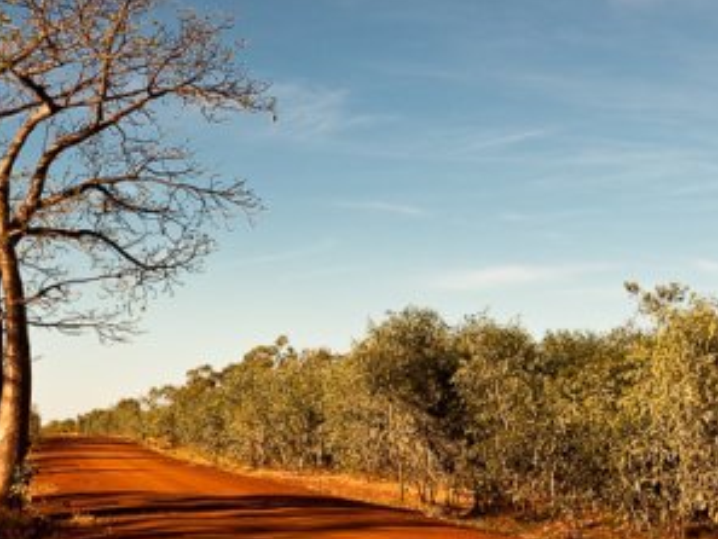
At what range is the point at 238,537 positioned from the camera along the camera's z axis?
20969 millimetres

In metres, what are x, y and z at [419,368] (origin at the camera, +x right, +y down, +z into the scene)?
(1.75, 2.80, 30.15)

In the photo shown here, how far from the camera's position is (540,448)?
960 inches

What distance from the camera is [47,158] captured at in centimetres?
2360

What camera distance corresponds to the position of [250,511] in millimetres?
27054

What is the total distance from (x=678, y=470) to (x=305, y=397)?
110ft

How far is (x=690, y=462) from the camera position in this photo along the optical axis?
18.8m

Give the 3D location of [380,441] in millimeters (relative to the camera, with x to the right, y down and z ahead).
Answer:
(725, 5260, 32914)

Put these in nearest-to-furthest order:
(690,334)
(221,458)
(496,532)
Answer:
(690,334) → (496,532) → (221,458)

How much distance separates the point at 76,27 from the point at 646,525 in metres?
15.5

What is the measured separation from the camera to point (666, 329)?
19.0 metres

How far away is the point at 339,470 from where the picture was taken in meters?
50.3

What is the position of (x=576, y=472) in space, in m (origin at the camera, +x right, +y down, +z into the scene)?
(4.89, 4.55, 23.61)

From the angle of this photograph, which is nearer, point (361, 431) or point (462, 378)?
point (462, 378)

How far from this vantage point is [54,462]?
58.9 m

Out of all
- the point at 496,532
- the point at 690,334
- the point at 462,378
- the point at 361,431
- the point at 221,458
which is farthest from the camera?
the point at 221,458

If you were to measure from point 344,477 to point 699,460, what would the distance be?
3010 centimetres

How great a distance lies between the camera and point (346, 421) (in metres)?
35.8

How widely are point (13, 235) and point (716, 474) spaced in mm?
14984

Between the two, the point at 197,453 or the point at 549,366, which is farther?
the point at 197,453

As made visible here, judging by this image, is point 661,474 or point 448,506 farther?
point 448,506

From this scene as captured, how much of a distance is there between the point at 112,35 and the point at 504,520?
1440cm

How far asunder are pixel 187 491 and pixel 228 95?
16.0 m
